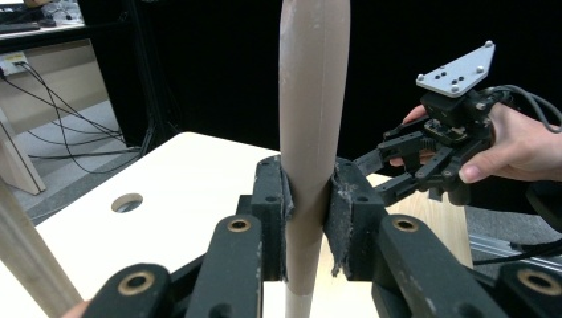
### Nearer to camera: the surface at (x=170, y=62), or the handle near (x=312, y=100)? Tell me briefly.
Closer: the handle near (x=312, y=100)

### What is the distance between the camera and the surface at (x=276, y=268)? No need to be exact. Answer in a sentence.
Its depth is about 0.08 meters.

### What is the Euclidean distance between the surface at (x=276, y=268) and the handle near (x=312, y=100)? No need to be exact. Answer in a sentence.
It's about 0.05 meters.

